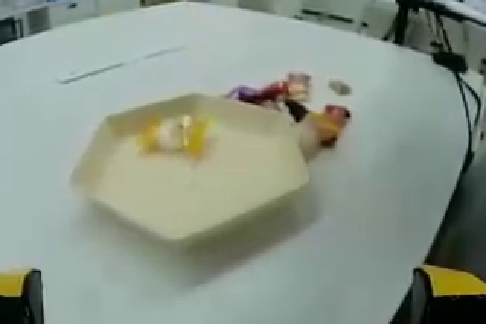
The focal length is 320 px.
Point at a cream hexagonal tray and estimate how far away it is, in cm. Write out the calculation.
Location: (180, 196)
Endpoints: (89, 197), (296, 135)
Apparent size = √((296 - 89)² + (197 - 135)²) = 216 px
True size ≈ 20.2 cm
Distance from the camera = focal length · true size / apparent size = 320 · 20.2 / 216 = 29.9 cm
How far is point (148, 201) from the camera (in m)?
0.268
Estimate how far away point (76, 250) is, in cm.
22.4
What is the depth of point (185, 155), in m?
0.327
